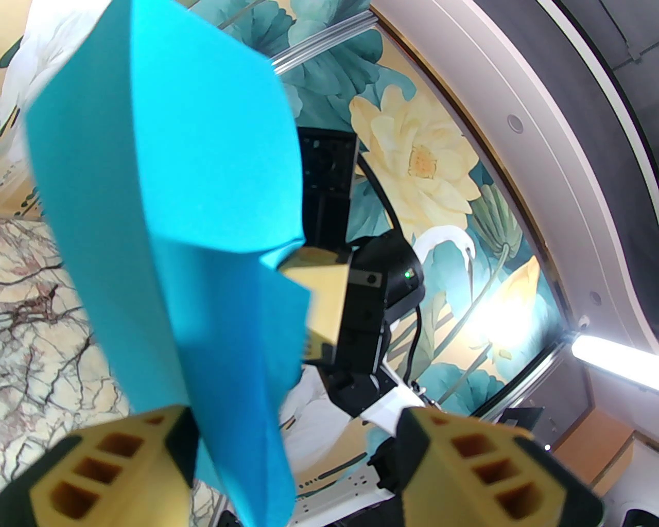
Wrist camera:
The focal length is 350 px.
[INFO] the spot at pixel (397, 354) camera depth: 0.758 m
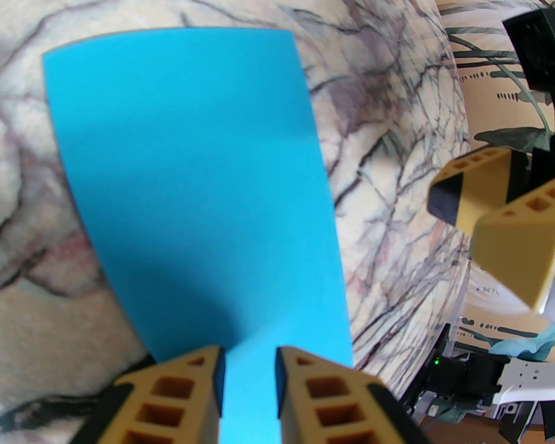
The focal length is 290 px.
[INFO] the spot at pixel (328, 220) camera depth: 0.129 m
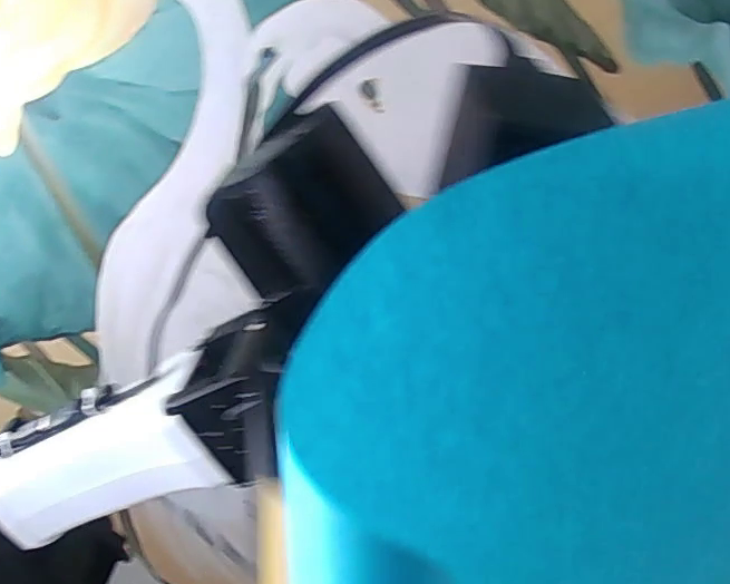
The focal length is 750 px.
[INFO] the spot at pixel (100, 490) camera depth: 0.370 m
